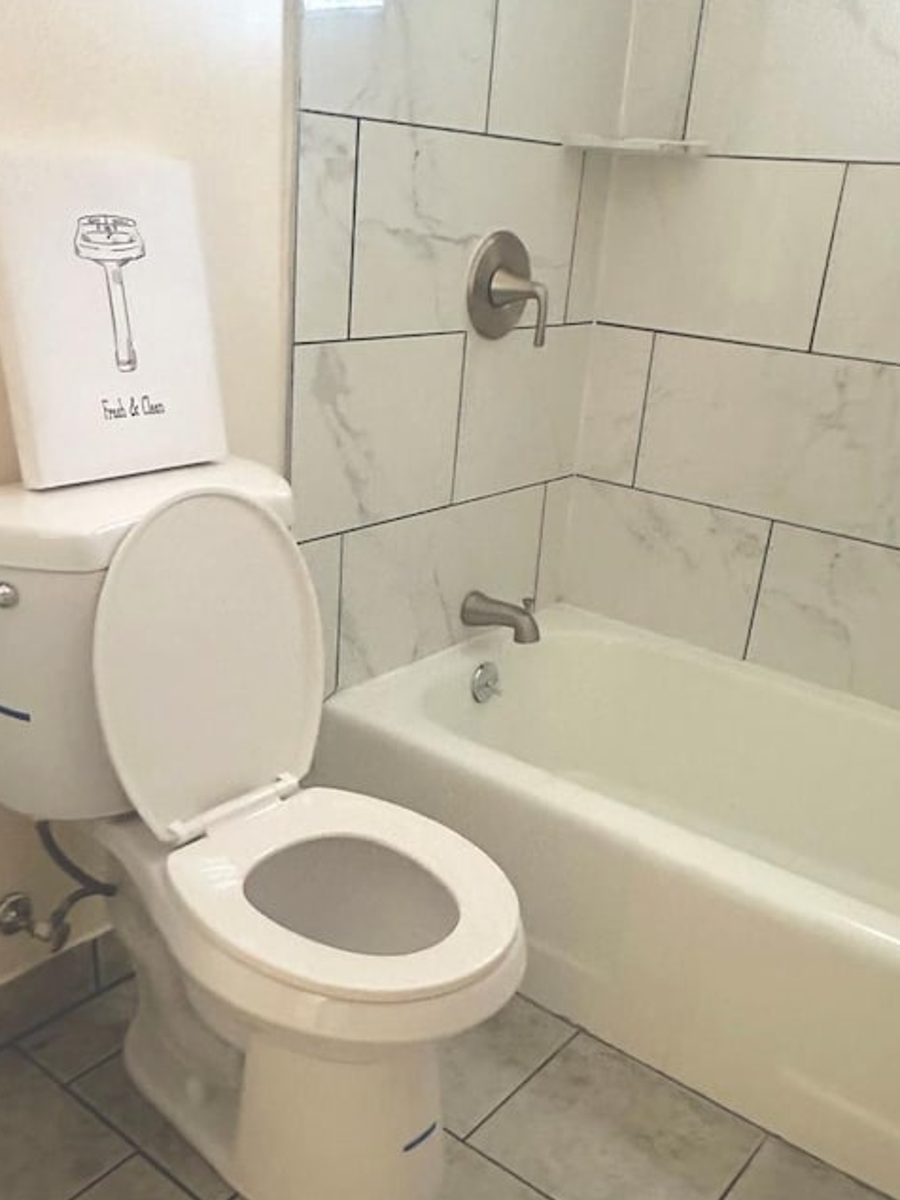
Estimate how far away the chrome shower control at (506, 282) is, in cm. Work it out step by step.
Opposite edges: (498, 230), (498, 341)
True size ≈ 18.8 cm
Apparent size = 341 - 230 = 111 px
Focal length ≈ 1160 px
Depth = focal length × true size / apparent size = 1160 × 18.8 / 111 = 196.5 cm
